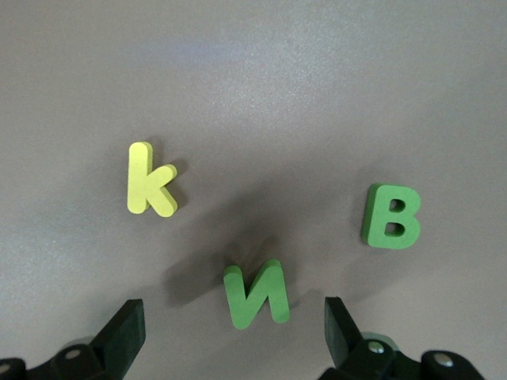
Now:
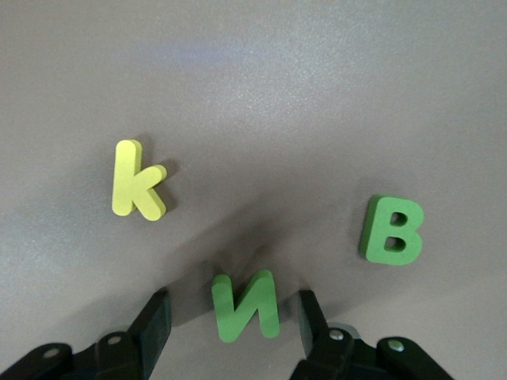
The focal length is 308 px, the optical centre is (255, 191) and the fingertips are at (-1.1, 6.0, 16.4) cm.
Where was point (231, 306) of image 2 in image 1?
[242, 295]
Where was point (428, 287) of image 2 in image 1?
[428, 269]
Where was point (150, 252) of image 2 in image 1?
[164, 247]
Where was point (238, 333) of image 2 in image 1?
[250, 320]
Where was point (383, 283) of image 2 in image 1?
[385, 267]
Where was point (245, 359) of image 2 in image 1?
[258, 345]
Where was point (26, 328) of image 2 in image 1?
[50, 324]
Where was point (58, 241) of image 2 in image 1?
[77, 240]
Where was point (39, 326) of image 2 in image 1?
[63, 322]
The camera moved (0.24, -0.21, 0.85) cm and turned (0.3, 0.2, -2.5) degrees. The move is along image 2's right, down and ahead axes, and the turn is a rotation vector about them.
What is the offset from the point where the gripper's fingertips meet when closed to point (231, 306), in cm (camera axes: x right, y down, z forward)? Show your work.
In image 1: (242, 295)
Lens distortion: small, but the point shifts too little to triangulate reliably
Estimated depth ≈ 14.2 cm
Right of the camera = (x - centre x) * depth / focal length = (231 - 255) * 14.2 / 308 = -1.1 cm
Down from the camera = (y - centre y) * depth / focal length = (306 - 191) * 14.2 / 308 = 5.3 cm
From the fingertips = (right, down, depth) - fingertips = (-1.1, 5.3, 14.2) - (-1.1, 6.0, 16.4) = (0.0, -0.7, -2.2) cm
Is that point where the fingertips would close? yes
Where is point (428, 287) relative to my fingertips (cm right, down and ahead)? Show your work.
In image 1: (428, 269)
Lens distortion: small
Without the rotation = (428, 269) rotated by (-0.3, -0.2, 2.5) degrees = (423, 278)
Shift in y = 278 - 287 = -9 px, too small to triangulate
Estimated depth ≈ 15.0 cm
Right of the camera = (x - centre x) * depth / focal length = (428 - 255) * 15.0 / 308 = 8.4 cm
Down from the camera = (y - centre y) * depth / focal length = (287 - 191) * 15.0 / 308 = 4.7 cm
From the fingertips = (right, down, depth) - fingertips = (8.4, 4.7, 15.0) - (-1.1, 6.0, 16.4) = (9.5, -1.3, -1.4) cm
Is that point where the fingertips would close? no
